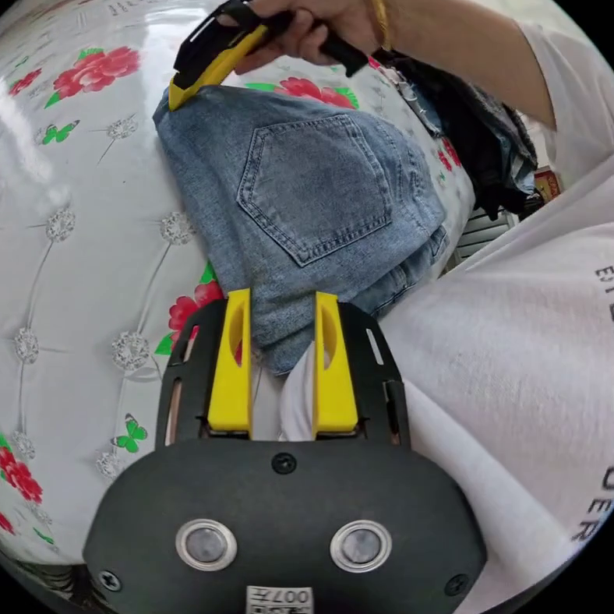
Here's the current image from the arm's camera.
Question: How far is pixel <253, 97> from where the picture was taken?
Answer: 13.3 cm.

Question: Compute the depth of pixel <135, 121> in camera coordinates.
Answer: The depth is 12.1 cm.

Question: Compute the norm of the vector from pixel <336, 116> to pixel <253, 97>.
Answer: ~7.9 cm

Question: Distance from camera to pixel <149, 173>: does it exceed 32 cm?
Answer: nope

